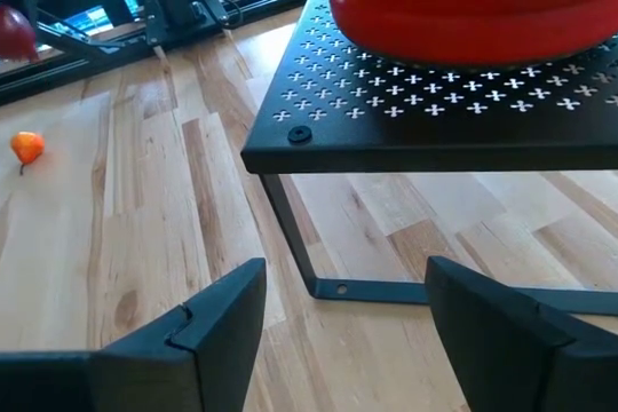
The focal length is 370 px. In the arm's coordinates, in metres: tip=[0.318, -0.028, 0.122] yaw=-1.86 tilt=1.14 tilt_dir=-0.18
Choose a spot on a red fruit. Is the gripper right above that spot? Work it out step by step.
Red fruit: at (8, 33)
Spot straight below the gripper: (389, 402)
Offset right in the image ≈ -0.283 m
Offset up in the image ≈ 0.265 m
Image right, in the arm's axes = (cos(yaw), sin(yaw)) = (cos(-1.86), sin(-1.86)) = (-0.285, -0.958)
Image up, in the arm's axes = (-sin(yaw), cos(yaw)) = (0.958, -0.285)
Move = offset right · image right + offset up · image up = -0.283 · (-0.285, -0.958) + 0.265 · (0.958, -0.285) = (0.335, 0.196) m
Goal = tip + move = (0.318, -0.028) + (0.335, 0.196) = (0.653, 0.168) m
Distance to move = √(0.335² + 0.196²) = 0.388 m
Lined up (within 0.02 m)? 0.388 ≥ 0.02, so no
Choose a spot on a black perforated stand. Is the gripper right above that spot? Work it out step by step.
Black perforated stand: at (362, 113)
Spot straight below the gripper: (389, 402)
Offset right in the image ≈ 0.008 m (measured in the arm's xy plane; from this camera angle, the point appears left of the landing spot)
Offset up in the image ≈ 0.071 m
Image right, in the arm's axes = (cos(yaw), sin(yaw)) = (cos(-1.86), sin(-1.86)) = (-0.285, -0.958)
Image up, in the arm's axes = (-sin(yaw), cos(yaw)) = (0.958, -0.285)
Move = offset right · image right + offset up · image up = 0.008 · (-0.285, -0.958) + 0.071 · (0.958, -0.285) = (0.066, -0.028) m
Goal = tip + move = (0.318, -0.028) + (0.066, -0.028) = (0.384, -0.056) m
Distance to move = √(0.066² + (-0.028)²) = 0.072 m
Lined up (within 0.02 m)? 0.072 ≥ 0.02, so no
